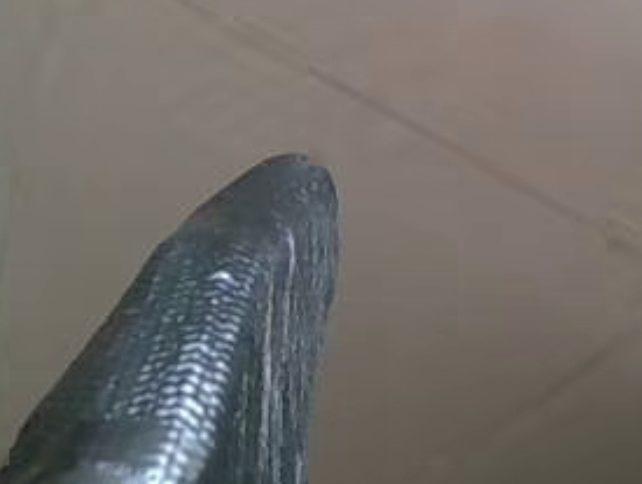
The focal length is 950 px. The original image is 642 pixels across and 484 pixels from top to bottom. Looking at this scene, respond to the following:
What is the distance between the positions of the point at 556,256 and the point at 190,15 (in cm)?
14.6

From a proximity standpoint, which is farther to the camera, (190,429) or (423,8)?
(423,8)

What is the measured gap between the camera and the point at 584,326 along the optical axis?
0.344 meters

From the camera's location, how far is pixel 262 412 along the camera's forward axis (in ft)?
0.241

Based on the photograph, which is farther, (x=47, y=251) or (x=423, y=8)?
(x=47, y=251)

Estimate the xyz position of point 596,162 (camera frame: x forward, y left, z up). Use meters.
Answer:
(0.288, -0.086, 0.024)

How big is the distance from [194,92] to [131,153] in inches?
1.80

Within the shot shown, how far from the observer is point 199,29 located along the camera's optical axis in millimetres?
297

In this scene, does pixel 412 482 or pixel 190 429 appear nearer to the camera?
pixel 190 429

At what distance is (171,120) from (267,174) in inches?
9.69

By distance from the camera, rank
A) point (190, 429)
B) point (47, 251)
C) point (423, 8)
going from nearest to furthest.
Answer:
point (190, 429) → point (423, 8) → point (47, 251)

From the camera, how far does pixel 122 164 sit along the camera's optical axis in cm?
35.9

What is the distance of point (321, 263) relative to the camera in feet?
0.308

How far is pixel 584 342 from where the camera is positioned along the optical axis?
35.0 centimetres

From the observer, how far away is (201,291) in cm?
7.2

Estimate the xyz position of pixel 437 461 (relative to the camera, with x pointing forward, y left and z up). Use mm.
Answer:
(445, -54, -99)

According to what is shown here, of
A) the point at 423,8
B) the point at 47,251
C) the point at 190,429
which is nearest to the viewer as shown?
the point at 190,429

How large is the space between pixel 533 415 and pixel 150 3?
0.737ft

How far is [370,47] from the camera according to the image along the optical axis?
0.283 m

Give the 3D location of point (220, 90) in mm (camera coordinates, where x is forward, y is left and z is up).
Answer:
(315, 33, 50)

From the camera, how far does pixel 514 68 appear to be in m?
0.271

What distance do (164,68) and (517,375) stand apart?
18.1cm
